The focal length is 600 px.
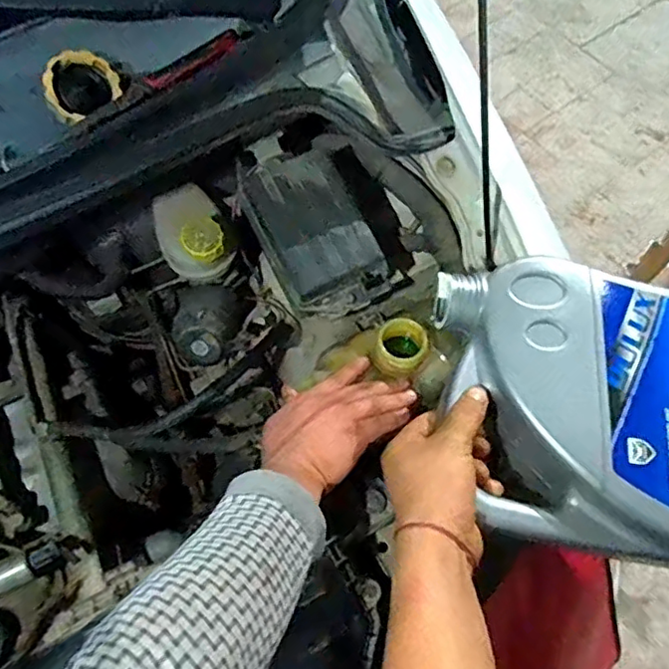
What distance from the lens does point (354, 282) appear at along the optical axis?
0.607 m

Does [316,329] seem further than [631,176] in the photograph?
No

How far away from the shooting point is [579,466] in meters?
0.433

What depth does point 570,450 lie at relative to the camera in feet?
1.433

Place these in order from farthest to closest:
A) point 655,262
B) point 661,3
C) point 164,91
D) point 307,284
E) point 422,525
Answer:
point 661,3, point 655,262, point 307,284, point 164,91, point 422,525

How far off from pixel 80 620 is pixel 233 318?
349 millimetres

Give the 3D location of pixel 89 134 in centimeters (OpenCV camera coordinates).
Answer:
(-20.6, -16.8, 50.6)

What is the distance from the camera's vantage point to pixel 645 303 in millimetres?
485

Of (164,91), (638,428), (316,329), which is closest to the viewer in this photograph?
(638,428)

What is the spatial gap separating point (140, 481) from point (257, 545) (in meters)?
0.463

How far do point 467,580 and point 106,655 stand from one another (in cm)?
21.6

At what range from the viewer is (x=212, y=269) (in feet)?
2.185

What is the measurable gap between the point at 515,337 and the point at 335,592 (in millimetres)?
271

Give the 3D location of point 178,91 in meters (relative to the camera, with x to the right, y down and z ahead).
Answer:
(-0.139, -0.217, 0.537)

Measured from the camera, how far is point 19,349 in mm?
735

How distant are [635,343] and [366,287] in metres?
0.260

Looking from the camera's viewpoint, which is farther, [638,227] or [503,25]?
[503,25]

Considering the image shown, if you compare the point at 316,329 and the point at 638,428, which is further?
the point at 316,329

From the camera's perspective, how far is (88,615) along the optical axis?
513mm

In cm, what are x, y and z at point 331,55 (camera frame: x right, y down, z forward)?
(-0.3, -27.9, 60.3)

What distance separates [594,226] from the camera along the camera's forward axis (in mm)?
1776

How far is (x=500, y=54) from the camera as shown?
6.632 ft

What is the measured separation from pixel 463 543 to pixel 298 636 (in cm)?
19.5
